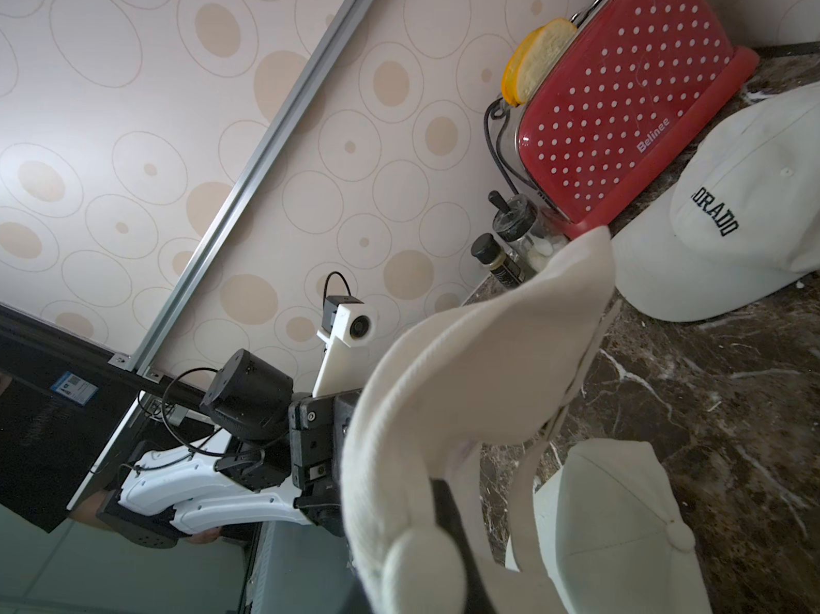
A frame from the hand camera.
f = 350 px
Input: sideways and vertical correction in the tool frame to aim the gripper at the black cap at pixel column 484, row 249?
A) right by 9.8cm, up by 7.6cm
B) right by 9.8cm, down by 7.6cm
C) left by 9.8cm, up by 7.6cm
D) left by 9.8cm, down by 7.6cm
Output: B
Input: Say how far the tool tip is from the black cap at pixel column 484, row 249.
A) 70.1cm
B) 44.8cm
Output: B
